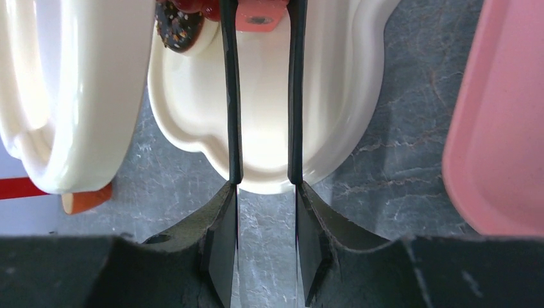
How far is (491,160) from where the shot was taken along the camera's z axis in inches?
4.64

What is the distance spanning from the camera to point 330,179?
174 mm

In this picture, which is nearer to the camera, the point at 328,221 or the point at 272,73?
the point at 328,221

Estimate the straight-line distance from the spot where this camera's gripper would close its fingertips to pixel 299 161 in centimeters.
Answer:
2.6

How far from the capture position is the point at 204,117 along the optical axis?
25.3cm

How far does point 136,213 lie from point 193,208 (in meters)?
0.136

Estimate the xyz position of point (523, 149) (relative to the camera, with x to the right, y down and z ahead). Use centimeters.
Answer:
(10.2, -0.2, 11.1)

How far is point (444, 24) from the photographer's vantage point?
131mm

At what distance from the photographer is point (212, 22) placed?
8.80 inches

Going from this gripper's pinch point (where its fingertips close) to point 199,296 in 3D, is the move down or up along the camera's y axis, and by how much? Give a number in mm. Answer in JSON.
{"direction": "down", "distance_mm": 17}

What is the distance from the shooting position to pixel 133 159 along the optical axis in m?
0.367

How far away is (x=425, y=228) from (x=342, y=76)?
9.3cm

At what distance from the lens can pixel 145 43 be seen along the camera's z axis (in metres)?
0.068

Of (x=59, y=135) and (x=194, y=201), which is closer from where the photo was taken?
(x=59, y=135)

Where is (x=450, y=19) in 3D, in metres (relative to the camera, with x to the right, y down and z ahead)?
(0.084, -0.064, 0.129)

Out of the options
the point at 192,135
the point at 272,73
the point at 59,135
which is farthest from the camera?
the point at 192,135

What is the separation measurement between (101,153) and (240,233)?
0.543 feet

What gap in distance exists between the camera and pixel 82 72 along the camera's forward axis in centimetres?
6.4

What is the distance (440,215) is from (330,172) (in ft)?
0.205

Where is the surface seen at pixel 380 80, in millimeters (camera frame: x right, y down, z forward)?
(60, -40, 150)

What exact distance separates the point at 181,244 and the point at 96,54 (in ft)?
0.159

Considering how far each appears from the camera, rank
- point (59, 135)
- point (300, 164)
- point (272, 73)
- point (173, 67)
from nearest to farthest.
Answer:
point (59, 135), point (300, 164), point (272, 73), point (173, 67)

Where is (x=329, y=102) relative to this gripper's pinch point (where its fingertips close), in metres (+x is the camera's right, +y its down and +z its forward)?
(0.037, -0.048, 0.019)

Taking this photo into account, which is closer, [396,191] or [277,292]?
[396,191]

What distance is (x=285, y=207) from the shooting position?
0.198 metres

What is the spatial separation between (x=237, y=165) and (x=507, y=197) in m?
0.118

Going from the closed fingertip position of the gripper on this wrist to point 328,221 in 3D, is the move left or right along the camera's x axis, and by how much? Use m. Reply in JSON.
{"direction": "right", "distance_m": 0.020}
